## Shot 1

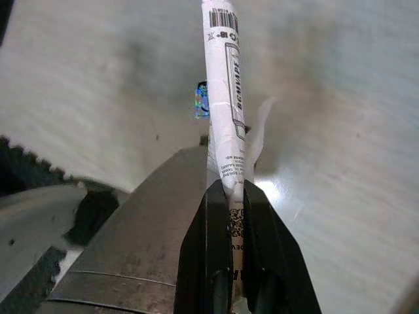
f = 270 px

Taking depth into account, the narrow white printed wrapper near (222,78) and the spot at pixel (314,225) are 55 centimetres apart.
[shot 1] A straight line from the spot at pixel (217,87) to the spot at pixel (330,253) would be 59 centimetres long.
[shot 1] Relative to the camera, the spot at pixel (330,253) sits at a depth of 58 centimetres.
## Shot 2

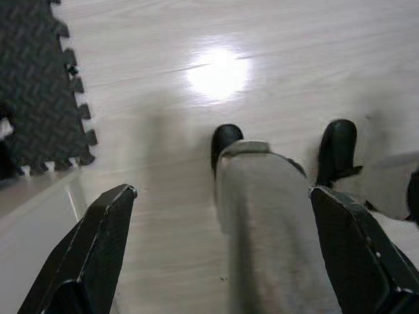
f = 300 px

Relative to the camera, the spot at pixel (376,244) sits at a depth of 8 centimetres.
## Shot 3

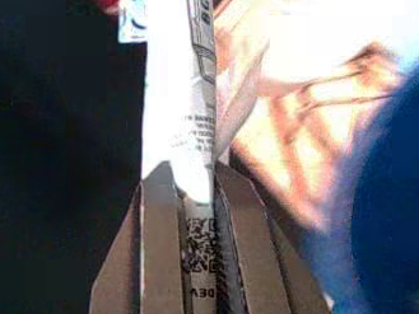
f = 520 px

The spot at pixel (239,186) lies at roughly 10 centimetres from the camera.
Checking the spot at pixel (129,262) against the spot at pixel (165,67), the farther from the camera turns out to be the spot at pixel (165,67).
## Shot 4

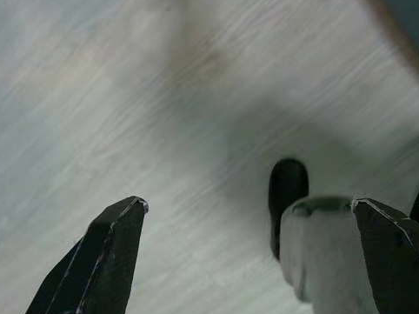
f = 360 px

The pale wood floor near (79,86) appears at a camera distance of 69 centimetres.
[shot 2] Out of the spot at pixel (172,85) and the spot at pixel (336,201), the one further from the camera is the spot at pixel (172,85).
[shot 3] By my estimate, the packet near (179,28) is 11 centimetres from the camera.
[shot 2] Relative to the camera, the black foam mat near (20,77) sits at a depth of 55 centimetres.
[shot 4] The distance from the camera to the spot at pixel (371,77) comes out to 60 centimetres.
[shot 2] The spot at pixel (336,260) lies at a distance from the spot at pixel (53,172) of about 62 centimetres.
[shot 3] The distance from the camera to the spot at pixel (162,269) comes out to 8 centimetres.
